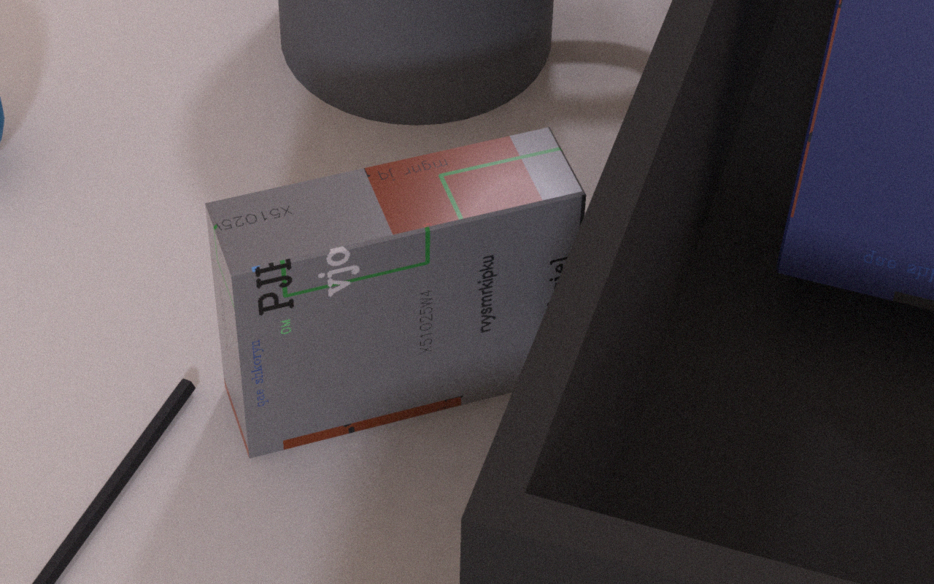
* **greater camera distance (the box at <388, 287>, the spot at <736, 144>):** spot at <736, 144>
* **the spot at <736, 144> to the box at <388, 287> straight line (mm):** 161
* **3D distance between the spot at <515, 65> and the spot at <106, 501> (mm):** 197
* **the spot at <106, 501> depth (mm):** 535
